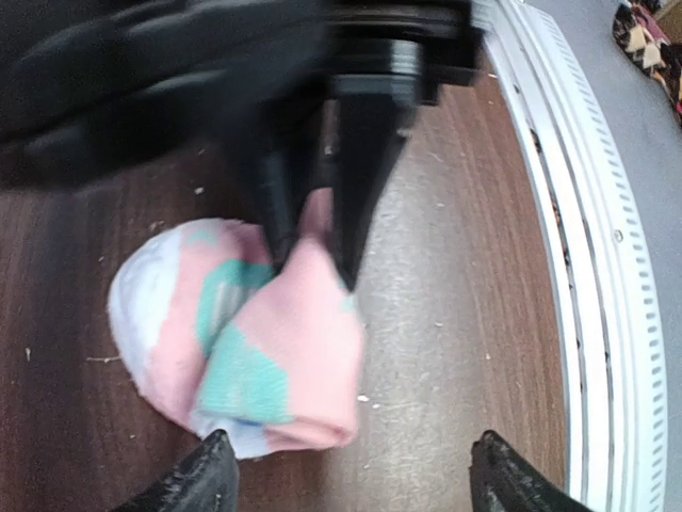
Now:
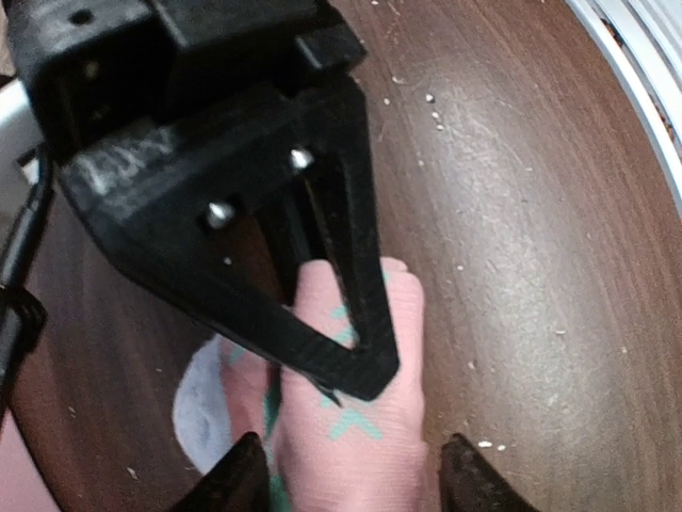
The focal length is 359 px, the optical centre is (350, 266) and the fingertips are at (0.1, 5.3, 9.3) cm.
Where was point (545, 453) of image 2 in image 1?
[412, 423]
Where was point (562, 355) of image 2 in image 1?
[436, 343]
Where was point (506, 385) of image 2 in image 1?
[388, 352]
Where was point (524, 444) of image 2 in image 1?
[396, 409]
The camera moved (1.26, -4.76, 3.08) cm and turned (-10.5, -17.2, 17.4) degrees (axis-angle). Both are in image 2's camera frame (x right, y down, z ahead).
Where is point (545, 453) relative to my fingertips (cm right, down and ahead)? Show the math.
In image 1: (412, 423)
Lens distortion: too large to triangulate
Depth ≈ 11.5 cm
Right of the camera ≈ 7.7 cm
Down from the camera ≈ 7.4 cm
From the fingertips = (right, down, depth) − fingertips = (7.7, 7.4, 11.5) − (0.1, 5.3, 9.3) = (7.6, 2.1, 2.2) cm
Is that point where the fingertips would close? no
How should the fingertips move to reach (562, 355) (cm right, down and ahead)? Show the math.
In image 1: (436, 343)
Lens distortion: too large to triangulate
Depth ≈ 11.9 cm
Right of the camera ≈ 8.1 cm
Down from the camera ≈ 3.4 cm
From the fingertips = (right, down, depth) − fingertips = (8.1, 3.4, 11.9) − (0.1, 5.3, 9.3) = (8.0, -1.9, 2.6) cm
Is that point where the fingertips would close? no
